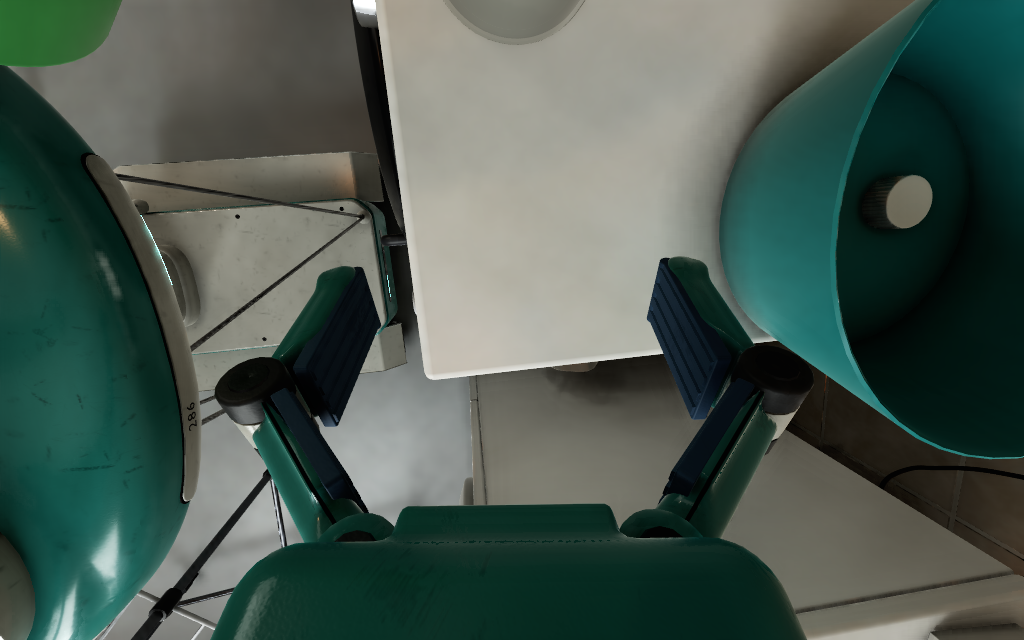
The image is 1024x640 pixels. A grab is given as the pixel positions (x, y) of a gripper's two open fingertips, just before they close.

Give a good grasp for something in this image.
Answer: [[881, 243], [891, 161]]

